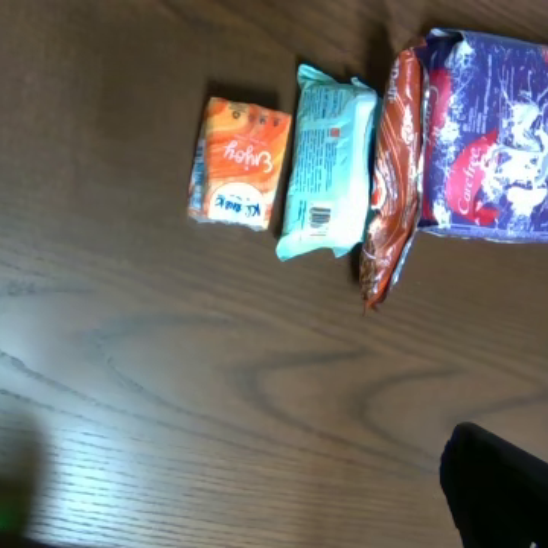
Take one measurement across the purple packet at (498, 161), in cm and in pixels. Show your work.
Physical span ≈ 12.6 cm
Endpoints: (490, 239), (512, 40)
Span in pixels = √((512 − 490)² + (239 − 40)²) = 200 px
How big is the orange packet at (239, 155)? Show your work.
Physical span ≈ 7.5 cm
Endpoints: (226, 223), (250, 103)
Span in pixels = √((250 − 226)² + (223 − 103)²) = 122 px
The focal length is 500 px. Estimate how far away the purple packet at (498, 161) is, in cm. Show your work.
Distance = focal length × physical span / span in pixels = 500 × 12.6 / 200 = 31.5 cm
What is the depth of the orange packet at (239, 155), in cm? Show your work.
Distance = focal length × physical span / span in pixels = 500 × 7.5 / 122 = 30.7 cm
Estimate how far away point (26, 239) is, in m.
0.316
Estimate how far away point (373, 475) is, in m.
0.404
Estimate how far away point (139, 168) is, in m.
0.325
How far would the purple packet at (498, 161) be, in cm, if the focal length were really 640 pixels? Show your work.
Distance = focal length × physical span / span in pixels = 640 × 12.6 / 200 = 40.3 cm
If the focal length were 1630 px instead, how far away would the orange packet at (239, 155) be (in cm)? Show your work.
Distance = focal length × physical span / span in pixels = 1630 × 7.5 / 122 = 100.2 cm
